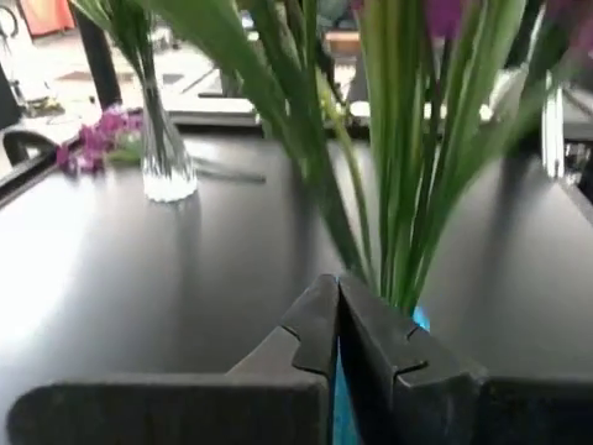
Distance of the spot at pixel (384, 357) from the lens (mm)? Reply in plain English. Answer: Looking through the camera, the spot at pixel (384, 357) is about 64 millimeters away.
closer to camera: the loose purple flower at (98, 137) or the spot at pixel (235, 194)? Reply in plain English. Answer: From the camera's viewpoint, the closer of the loose purple flower at (98, 137) and the spot at pixel (235, 194) is the spot at pixel (235, 194).
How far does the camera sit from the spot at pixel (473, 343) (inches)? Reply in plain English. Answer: Looking through the camera, the spot at pixel (473, 343) is about 12 inches away.
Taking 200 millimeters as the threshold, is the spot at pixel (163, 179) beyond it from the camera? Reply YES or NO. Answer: YES
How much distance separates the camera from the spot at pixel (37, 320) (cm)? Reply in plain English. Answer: Seen from the camera, the spot at pixel (37, 320) lies at a depth of 35 centimeters.
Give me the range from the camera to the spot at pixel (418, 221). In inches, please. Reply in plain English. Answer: The distance between the lens and the spot at pixel (418, 221) is 5 inches.
